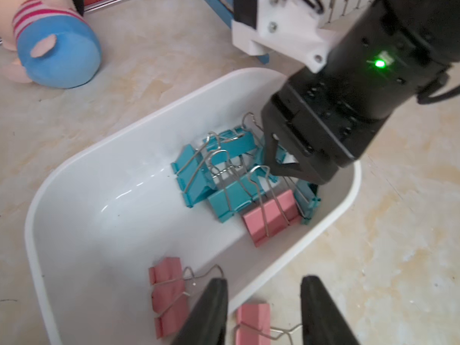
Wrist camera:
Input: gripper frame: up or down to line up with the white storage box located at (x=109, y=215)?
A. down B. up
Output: A. down
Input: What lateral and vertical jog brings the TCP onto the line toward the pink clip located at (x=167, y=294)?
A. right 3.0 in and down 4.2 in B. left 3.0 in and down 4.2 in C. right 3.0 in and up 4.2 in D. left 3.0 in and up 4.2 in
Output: B. left 3.0 in and down 4.2 in
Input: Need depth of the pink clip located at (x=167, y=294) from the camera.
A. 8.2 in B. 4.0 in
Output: A. 8.2 in
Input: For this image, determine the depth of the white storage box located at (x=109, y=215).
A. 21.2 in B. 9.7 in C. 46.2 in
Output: B. 9.7 in
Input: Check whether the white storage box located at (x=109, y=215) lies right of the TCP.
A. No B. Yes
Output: A. No
